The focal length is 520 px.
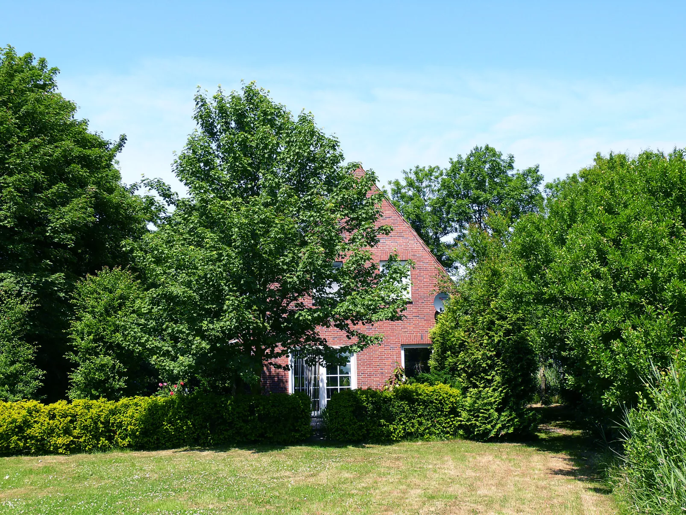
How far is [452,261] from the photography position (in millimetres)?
32500

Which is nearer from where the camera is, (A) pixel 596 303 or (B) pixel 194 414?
(A) pixel 596 303

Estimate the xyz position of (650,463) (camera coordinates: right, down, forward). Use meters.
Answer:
(4.18, 2.80, 7.12)

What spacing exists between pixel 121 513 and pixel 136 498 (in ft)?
3.05

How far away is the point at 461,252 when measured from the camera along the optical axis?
757 inches

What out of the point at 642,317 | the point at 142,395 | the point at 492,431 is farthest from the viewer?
the point at 142,395

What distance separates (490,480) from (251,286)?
6923 millimetres

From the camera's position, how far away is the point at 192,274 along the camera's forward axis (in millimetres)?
13156

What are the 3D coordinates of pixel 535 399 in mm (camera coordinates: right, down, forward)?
(5907, 4357, 16062)

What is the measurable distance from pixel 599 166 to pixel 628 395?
49.4 feet

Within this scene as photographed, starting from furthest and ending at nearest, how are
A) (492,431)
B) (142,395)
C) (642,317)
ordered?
(142,395) → (492,431) → (642,317)

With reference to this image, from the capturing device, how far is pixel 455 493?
9.06 m

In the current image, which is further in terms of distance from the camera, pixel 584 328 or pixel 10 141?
pixel 10 141

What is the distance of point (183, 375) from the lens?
13.8 meters

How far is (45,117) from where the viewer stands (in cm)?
2073

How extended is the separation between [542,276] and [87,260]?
61.8 feet

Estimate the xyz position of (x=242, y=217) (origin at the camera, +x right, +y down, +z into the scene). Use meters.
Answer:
(-2.47, -0.99, 12.90)

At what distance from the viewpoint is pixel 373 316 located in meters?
13.7

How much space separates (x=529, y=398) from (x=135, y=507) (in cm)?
1021

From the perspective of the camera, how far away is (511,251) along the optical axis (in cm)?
1247

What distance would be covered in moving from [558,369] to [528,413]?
10.8 m

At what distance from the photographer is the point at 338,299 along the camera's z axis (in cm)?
1424

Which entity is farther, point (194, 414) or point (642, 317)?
point (194, 414)
